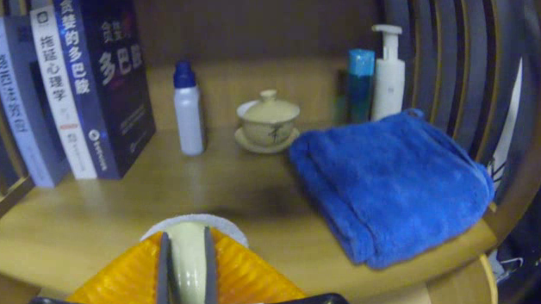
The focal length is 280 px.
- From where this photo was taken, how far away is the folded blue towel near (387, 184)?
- ~21.6 cm
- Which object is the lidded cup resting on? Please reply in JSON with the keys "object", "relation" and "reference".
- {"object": "lidded cup", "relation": "on", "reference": "saucer"}
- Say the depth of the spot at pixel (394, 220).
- ~18.6 cm
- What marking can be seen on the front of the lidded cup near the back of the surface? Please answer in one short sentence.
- The cup bears a dark marking that resembles a written character.
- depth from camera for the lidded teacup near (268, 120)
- ~33.7 cm
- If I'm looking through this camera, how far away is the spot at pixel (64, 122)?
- ~25.4 cm
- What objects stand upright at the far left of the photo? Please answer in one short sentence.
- They are books.
